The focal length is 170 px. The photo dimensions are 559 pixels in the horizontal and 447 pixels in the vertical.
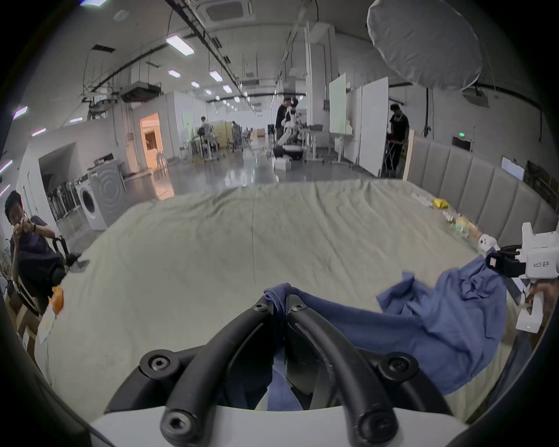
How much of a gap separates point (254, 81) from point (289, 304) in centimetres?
818.4

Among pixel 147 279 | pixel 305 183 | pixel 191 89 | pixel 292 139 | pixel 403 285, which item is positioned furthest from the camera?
pixel 191 89

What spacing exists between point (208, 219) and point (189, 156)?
6.33 meters

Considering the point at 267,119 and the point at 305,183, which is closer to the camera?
the point at 305,183

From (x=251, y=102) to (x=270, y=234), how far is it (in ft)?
23.91

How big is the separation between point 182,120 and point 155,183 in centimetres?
361.5

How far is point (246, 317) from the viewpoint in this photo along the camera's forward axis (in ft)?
0.25

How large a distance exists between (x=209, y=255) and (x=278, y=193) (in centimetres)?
45.8

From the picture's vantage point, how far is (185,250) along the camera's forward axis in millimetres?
444

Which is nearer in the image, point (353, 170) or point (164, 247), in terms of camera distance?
point (164, 247)

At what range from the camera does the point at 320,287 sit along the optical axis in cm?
33.0

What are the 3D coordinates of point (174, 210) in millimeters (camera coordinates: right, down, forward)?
(-503, -66, 691)

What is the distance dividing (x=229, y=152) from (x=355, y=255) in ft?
20.16

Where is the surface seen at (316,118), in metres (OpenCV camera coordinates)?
(1.223, -3.570, 4.788)

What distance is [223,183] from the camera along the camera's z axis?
275.9cm

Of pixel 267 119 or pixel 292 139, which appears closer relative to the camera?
pixel 292 139

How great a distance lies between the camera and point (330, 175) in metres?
2.75

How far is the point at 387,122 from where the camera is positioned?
6.299 feet

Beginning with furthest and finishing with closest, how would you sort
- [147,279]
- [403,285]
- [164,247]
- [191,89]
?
[191,89] > [164,247] > [147,279] > [403,285]

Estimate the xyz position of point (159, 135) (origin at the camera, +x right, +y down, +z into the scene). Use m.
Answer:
(-4.893, -3.605, 4.947)

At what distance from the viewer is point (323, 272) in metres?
0.37

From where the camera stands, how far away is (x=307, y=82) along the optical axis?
4.35 meters

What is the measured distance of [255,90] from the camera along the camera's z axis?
221.00 inches
